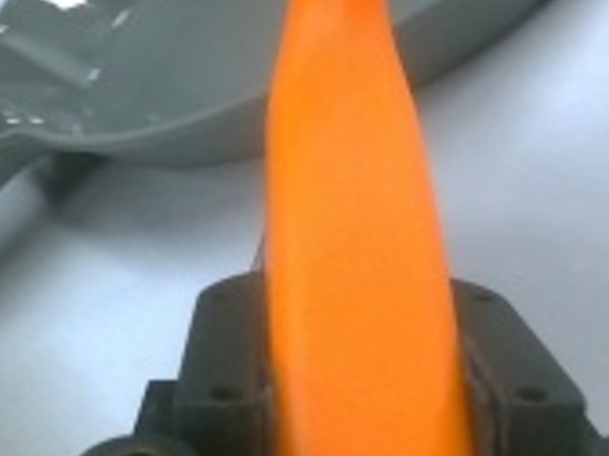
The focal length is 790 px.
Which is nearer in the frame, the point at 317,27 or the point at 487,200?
the point at 317,27

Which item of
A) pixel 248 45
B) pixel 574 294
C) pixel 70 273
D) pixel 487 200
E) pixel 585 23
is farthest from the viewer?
pixel 248 45

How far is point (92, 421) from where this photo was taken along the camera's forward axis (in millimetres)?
178

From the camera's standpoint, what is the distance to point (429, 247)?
0.288 feet

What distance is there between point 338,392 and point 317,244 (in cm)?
1.7

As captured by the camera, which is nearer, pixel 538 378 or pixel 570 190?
pixel 538 378

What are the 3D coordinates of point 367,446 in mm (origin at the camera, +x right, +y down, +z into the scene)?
(6, 21, 76)

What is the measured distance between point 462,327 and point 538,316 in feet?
0.210

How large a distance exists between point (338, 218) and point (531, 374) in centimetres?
2.6

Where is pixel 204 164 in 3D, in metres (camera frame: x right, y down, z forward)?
(-0.027, -0.017, 0.214)

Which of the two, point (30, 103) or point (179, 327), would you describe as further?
point (30, 103)

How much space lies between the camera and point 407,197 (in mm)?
89

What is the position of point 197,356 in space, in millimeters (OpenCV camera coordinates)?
(-11, 14, 82)

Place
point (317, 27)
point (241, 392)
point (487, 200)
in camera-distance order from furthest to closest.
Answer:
point (487, 200)
point (317, 27)
point (241, 392)

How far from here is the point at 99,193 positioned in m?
0.236

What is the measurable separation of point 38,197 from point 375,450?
0.654ft

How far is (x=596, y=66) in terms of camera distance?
184 mm

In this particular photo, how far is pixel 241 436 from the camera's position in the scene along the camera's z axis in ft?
0.237

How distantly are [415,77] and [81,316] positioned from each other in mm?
105

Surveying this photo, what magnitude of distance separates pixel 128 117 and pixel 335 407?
19.1 centimetres

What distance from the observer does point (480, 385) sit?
80 millimetres

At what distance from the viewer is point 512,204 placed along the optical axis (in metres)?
0.168

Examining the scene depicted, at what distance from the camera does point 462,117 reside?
192 millimetres
